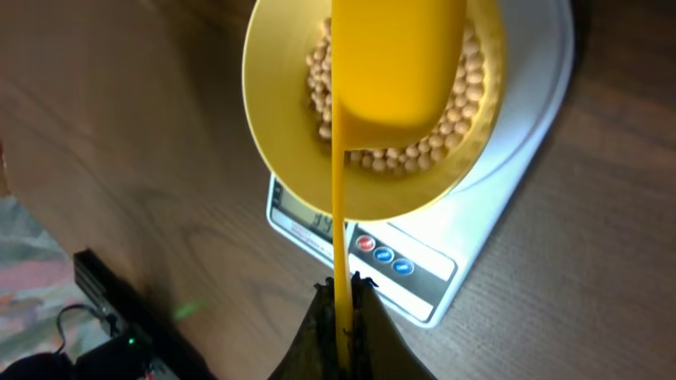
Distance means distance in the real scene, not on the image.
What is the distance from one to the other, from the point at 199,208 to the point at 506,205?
29.1cm

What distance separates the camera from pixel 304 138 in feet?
0.607

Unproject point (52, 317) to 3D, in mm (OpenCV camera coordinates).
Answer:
(-789, 360, 948)

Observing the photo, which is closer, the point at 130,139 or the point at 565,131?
the point at 565,131

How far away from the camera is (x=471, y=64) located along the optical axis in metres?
0.148

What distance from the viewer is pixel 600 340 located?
182 millimetres

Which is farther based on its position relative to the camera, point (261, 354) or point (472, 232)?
point (261, 354)

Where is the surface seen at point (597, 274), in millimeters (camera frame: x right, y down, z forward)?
(136, 45, 176)

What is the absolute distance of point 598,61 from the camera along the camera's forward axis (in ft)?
0.520

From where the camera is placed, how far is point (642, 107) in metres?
0.154

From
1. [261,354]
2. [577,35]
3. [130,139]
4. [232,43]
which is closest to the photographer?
[577,35]

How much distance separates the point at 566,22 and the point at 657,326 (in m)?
0.153

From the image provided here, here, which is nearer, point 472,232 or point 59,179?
point 472,232

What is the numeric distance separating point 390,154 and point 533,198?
84mm

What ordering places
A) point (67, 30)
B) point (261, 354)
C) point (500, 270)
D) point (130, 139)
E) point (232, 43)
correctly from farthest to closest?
point (67, 30)
point (130, 139)
point (261, 354)
point (232, 43)
point (500, 270)

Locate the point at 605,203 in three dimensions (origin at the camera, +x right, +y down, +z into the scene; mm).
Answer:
(134, 7, 168)

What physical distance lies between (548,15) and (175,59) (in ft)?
1.019

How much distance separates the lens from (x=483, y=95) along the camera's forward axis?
0.149 metres

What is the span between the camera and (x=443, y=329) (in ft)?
0.758

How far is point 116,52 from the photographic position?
0.382m

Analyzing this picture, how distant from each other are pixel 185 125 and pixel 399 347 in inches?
13.16

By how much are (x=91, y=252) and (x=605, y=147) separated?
654 millimetres

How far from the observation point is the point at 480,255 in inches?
8.17
